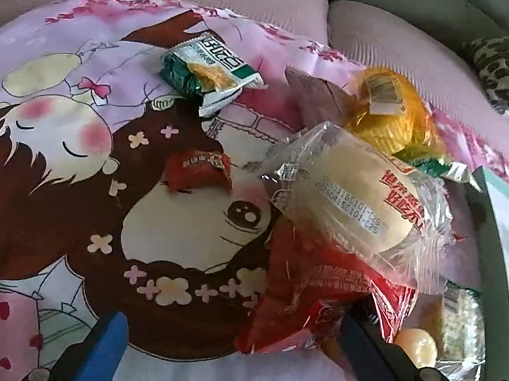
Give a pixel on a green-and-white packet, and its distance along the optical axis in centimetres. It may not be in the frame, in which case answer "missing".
(214, 71), 20.0 centimeters
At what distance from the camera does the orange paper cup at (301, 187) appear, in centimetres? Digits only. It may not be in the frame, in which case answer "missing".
missing
